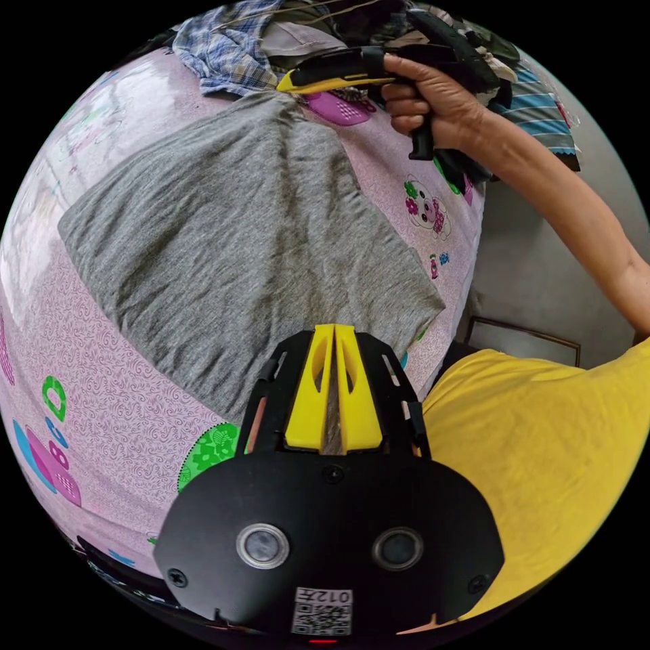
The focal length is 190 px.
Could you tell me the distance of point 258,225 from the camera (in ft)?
0.515

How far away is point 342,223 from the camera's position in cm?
20.3

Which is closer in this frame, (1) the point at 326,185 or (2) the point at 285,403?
(2) the point at 285,403

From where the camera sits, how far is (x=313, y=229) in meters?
0.188

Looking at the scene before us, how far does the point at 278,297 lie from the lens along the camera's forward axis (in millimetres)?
174

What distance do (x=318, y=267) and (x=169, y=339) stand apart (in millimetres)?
159

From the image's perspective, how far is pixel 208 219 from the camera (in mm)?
135

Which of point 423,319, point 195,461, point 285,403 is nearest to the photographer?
point 285,403

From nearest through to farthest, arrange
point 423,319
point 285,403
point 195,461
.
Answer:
1. point 285,403
2. point 195,461
3. point 423,319

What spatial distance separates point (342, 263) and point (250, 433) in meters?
0.195

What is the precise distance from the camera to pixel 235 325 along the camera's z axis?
0.156 meters

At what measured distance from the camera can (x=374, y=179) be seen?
0.779ft

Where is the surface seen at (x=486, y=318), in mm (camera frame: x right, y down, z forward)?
(2002, -163, 1885)

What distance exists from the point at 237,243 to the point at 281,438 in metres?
0.161

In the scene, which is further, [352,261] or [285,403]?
[352,261]

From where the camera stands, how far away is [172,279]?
12.7 centimetres

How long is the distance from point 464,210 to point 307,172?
19.88 inches

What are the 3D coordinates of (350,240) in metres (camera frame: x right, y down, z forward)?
(0.029, -0.108, 0.211)

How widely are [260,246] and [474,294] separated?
2553 millimetres

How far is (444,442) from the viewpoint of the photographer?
0.241m

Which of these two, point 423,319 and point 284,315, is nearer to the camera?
point 284,315

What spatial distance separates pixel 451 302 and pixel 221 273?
414 millimetres

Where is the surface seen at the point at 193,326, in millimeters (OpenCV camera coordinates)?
(-112, -5, 138)
